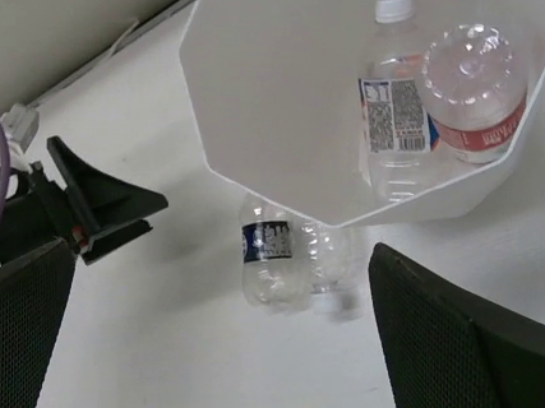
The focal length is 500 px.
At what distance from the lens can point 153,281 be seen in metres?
0.66

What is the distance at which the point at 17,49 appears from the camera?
70.8cm

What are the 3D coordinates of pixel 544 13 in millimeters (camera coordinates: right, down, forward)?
(146, -103, 276)

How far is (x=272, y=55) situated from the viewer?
0.38 m

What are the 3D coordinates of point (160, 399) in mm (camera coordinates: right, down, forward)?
(-144, 250, 632)

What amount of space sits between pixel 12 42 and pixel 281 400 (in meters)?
0.61

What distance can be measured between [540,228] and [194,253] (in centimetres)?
38.4

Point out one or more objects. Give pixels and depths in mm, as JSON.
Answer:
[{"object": "bin", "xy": [278, 49], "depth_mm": 379}]

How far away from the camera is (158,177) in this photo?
677mm

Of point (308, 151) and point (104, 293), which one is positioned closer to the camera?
point (308, 151)

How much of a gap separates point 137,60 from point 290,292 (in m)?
0.42

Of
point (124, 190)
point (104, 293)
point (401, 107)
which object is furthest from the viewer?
point (104, 293)

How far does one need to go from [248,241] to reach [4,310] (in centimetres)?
44.2

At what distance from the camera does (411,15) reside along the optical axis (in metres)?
0.40

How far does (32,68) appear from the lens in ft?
2.49

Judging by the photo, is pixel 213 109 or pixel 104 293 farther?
pixel 104 293

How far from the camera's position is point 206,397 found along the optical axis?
60.4 cm

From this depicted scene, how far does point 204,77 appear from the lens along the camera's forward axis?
322 millimetres
